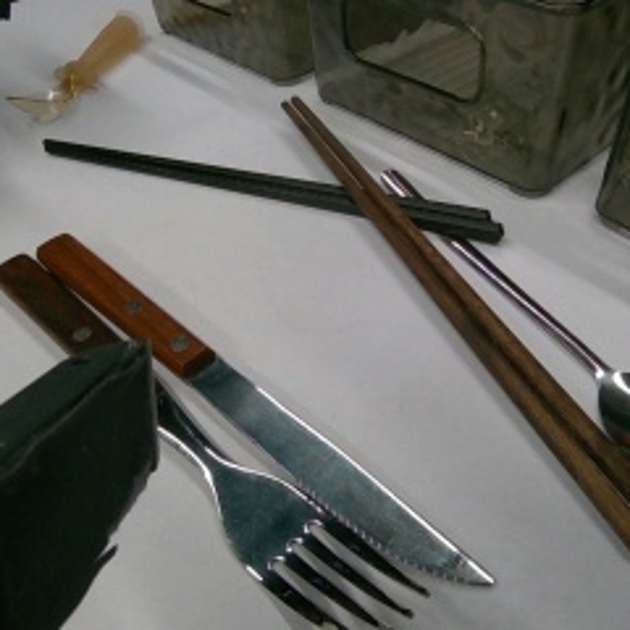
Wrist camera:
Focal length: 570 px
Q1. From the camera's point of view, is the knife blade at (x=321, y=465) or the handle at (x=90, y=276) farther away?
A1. handle

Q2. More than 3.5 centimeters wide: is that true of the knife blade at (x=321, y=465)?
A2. No.

